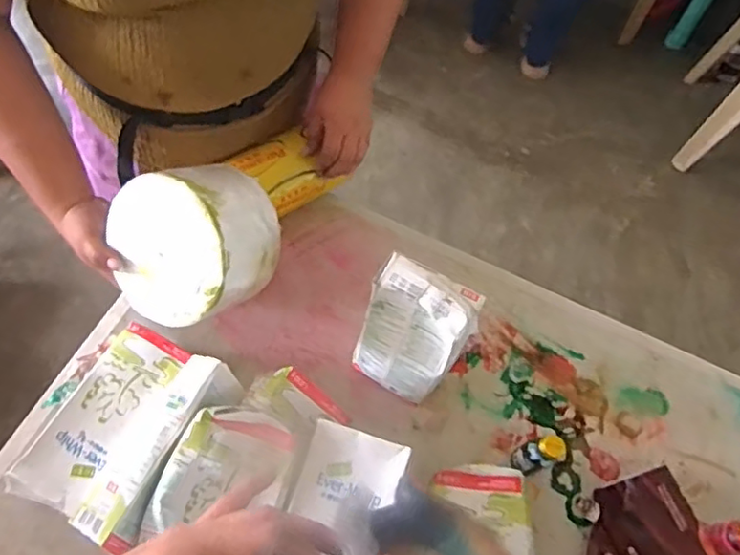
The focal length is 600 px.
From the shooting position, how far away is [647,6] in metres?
1.98

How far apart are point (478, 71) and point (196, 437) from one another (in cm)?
172.9

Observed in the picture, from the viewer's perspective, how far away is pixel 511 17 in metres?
1.89

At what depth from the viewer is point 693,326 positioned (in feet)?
5.18

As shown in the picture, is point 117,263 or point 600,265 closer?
point 117,263

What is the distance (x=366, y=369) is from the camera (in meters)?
0.69

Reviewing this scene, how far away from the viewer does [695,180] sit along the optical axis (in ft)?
5.84

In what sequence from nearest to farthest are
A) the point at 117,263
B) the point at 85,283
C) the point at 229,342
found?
the point at 117,263 → the point at 229,342 → the point at 85,283

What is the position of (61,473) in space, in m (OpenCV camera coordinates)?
(-0.304, 0.193, 0.566)

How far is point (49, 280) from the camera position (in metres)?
1.35

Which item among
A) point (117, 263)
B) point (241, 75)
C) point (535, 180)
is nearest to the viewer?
point (117, 263)

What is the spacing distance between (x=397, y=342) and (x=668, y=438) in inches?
13.69

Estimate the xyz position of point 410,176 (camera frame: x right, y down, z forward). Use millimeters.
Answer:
(119, -315, 1894)

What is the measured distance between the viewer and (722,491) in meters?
0.71

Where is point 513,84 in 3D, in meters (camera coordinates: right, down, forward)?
(0.443, -0.608, 1.958)

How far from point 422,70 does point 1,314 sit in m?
1.46

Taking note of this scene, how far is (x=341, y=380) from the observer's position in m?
0.71

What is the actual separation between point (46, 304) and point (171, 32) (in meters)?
1.02

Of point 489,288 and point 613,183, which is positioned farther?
point 613,183

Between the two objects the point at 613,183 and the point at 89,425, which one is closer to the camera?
the point at 89,425

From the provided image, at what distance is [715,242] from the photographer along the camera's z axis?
5.391 ft

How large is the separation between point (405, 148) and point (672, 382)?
1.32 meters

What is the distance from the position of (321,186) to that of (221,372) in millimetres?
289
